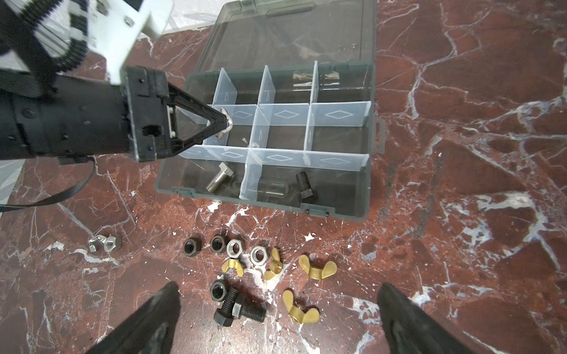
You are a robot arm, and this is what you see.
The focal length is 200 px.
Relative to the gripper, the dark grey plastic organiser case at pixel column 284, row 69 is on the right.
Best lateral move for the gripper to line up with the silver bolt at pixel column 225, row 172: left.
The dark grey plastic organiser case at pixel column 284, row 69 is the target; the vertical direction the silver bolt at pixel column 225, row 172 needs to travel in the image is up.
